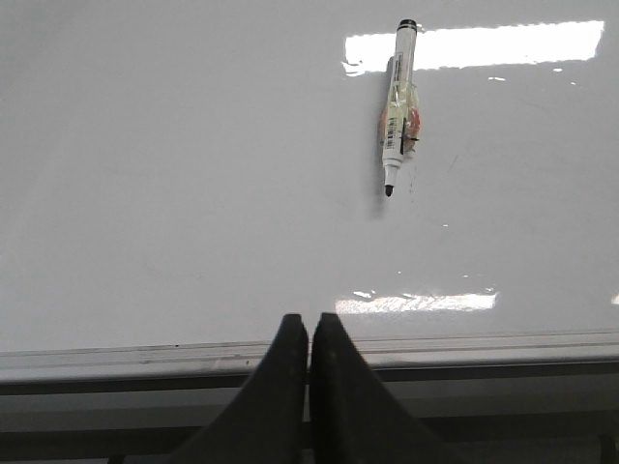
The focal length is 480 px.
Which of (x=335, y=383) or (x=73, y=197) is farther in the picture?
(x=73, y=197)

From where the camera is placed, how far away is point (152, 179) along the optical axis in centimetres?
35.5

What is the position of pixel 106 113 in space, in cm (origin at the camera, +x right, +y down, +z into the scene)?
(-15.7, -7.7, 37.0)

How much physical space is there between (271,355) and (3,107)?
1.246 ft

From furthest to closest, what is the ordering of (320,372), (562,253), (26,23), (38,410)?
(26,23), (562,253), (38,410), (320,372)

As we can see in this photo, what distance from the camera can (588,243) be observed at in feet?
1.126

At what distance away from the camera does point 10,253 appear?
0.338m

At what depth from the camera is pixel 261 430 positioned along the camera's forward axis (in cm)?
6.8

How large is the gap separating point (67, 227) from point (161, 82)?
0.430 feet

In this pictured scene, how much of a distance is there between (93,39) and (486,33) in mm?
319

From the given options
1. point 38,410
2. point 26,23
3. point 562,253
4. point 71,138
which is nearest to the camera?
point 38,410

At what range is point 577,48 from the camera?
389 mm

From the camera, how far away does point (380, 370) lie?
1.038 ft

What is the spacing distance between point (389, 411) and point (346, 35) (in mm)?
363

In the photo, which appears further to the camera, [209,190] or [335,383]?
[209,190]

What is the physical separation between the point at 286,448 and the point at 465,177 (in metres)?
0.321

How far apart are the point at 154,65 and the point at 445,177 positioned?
24.4 cm

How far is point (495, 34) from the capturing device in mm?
393

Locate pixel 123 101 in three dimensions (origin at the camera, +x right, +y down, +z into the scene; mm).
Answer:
(-145, -87, 374)

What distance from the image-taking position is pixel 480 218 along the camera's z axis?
1.140 ft

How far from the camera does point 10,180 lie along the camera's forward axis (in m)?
0.354

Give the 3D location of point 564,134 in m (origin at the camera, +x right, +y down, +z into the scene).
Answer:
(0.194, -0.059, 0.367)
